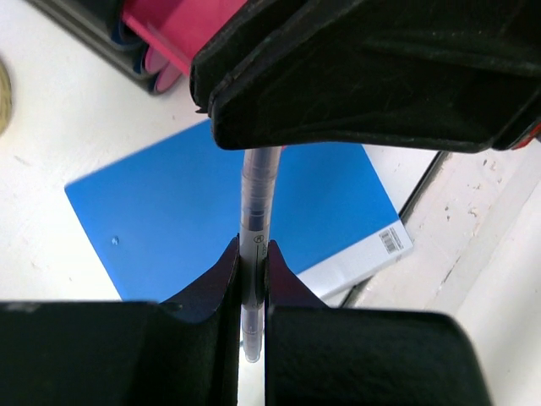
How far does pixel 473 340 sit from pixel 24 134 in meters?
0.600

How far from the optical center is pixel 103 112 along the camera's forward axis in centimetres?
34.8

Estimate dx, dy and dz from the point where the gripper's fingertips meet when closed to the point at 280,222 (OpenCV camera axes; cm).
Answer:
(1.8, 0.2, 22.4)

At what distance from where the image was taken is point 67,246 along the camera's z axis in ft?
1.142

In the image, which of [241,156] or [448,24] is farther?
[241,156]

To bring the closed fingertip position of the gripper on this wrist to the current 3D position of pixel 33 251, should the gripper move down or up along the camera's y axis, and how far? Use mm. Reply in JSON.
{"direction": "down", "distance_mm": 31}

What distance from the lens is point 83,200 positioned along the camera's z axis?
0.345m

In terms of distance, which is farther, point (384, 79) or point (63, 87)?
point (63, 87)

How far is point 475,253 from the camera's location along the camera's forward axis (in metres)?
0.431

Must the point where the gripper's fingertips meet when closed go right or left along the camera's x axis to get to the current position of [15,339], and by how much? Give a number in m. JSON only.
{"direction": "left", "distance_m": 0.019}

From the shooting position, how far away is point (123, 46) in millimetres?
216

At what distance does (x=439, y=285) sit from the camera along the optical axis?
41.7 centimetres

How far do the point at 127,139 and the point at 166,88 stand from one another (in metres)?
0.069

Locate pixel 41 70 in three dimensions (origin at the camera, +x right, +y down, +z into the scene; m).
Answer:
(-0.235, -0.139, 0.337)

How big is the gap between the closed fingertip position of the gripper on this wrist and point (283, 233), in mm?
226

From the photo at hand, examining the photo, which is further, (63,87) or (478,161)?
(478,161)

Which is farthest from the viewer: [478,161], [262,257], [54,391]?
[478,161]

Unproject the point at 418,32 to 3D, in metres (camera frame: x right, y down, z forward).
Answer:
(0.030, -0.035, 0.066)

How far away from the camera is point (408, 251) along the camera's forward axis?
1.301ft

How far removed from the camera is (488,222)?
432 millimetres

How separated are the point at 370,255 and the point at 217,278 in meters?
0.318

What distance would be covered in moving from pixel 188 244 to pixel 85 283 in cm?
11.7

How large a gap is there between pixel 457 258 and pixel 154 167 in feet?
1.261

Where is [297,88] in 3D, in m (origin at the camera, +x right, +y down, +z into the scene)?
(0.006, -0.024, 0.067)

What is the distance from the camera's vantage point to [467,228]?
41.6 centimetres

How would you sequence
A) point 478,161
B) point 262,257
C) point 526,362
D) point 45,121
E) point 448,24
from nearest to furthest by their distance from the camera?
point 448,24 → point 262,257 → point 45,121 → point 478,161 → point 526,362
